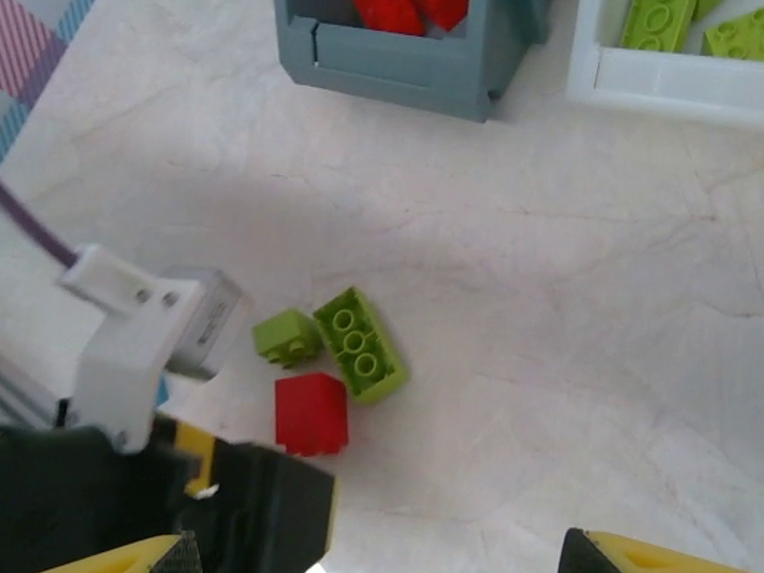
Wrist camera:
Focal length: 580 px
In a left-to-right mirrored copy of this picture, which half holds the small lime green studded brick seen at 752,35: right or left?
Left
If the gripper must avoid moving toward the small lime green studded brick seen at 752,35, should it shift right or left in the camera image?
Left
